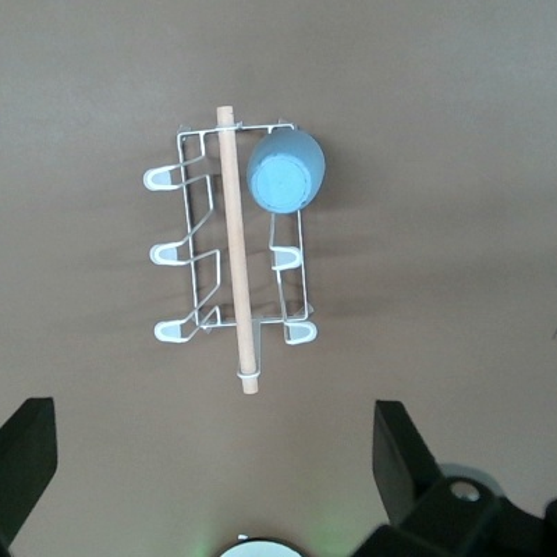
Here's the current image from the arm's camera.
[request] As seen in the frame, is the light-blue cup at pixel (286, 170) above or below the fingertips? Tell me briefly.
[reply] The light-blue cup at pixel (286, 170) appears above the fingertips in the frame.
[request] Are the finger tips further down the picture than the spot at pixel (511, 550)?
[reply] No.
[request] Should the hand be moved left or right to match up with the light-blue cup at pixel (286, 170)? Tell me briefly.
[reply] Right, no doubt.
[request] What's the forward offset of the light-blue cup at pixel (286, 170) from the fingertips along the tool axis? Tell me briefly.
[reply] That'd be 0.302 m.
